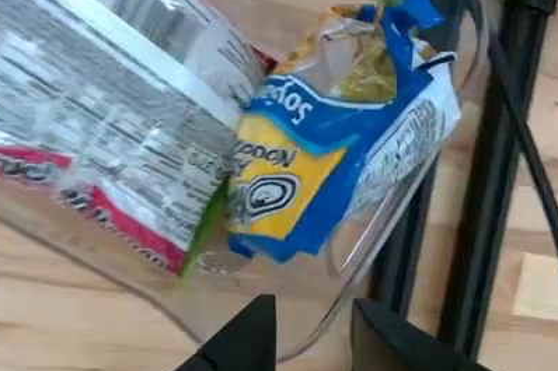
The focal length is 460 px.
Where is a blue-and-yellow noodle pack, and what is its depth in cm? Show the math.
Location: (352, 112)
Endpoints: (228, 208), (428, 45)
Size in the image = √((428 - 228)² + (208 - 45)²) = 258 px
Real size ≈ 9.7 cm
Depth = focal length × real size / size in the image = 460 × 9.7 / 258 = 17.3 cm
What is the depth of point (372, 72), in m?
0.164
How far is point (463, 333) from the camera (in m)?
0.288
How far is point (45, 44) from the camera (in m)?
0.151
